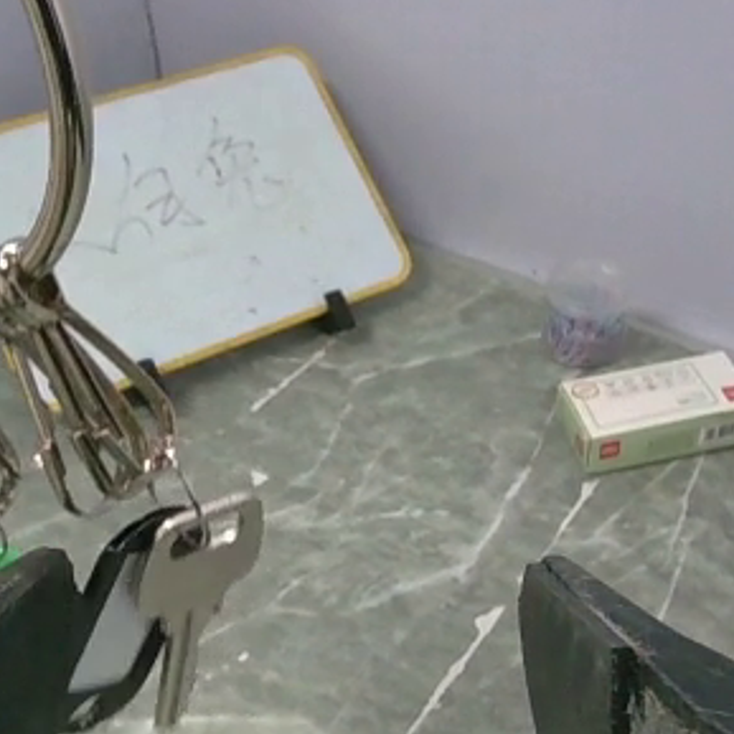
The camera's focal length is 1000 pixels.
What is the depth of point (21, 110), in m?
0.809
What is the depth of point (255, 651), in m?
0.549
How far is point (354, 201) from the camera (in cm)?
75.5
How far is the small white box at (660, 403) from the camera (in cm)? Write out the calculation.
Real span ~ 6.1 cm
Opposite edges: (653, 365), (670, 457)
Span in the image = sqrt((670 - 653)**2 + (457 - 365)**2) = 94 px
Distance = focal length * real span / span in the image = 1000 * 6.1 / 94 = 64.9 cm
